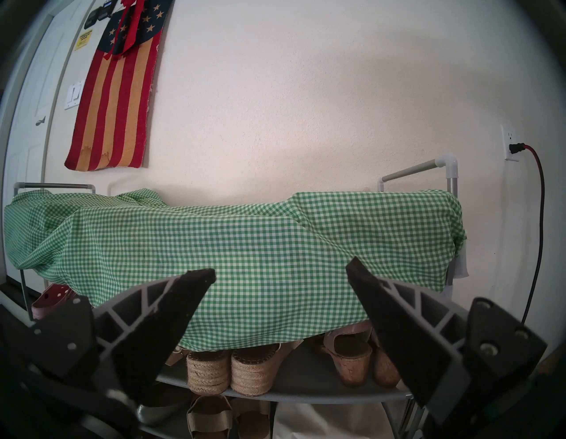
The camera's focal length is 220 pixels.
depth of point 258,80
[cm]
It's roughly 58.4 centimeters from the lens.
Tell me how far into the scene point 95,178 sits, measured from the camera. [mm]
Its depth is about 650 millimeters.
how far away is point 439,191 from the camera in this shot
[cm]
Approximately 23.5 centimeters.
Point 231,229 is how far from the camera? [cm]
Around 23.4 centimeters.
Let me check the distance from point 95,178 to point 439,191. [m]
Roughly 0.924 meters in a straight line.
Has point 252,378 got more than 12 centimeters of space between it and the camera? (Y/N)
Y
